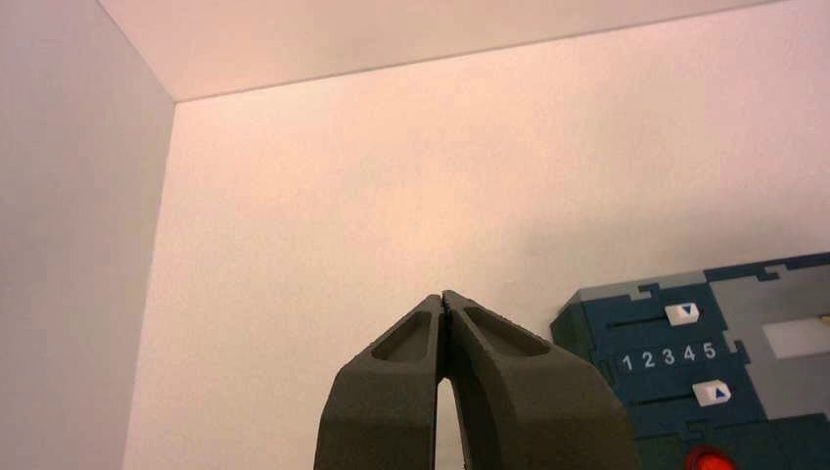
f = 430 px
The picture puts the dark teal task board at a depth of 30.1 centimetres.
